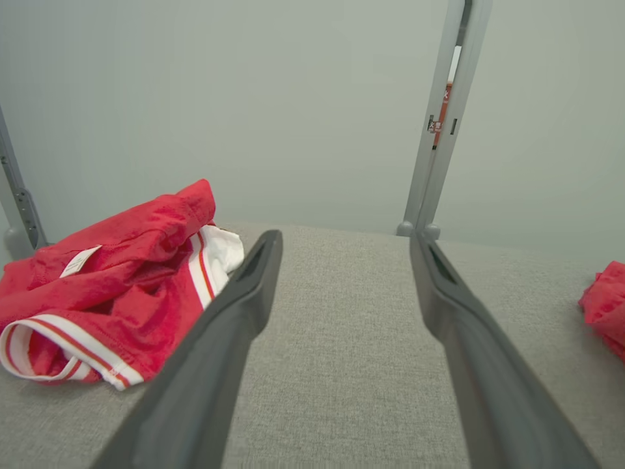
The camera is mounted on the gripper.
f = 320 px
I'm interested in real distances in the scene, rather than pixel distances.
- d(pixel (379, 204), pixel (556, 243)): 18.6 in
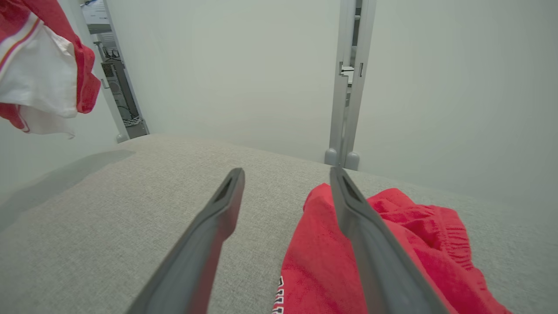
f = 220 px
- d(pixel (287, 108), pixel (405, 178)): 16.2 in
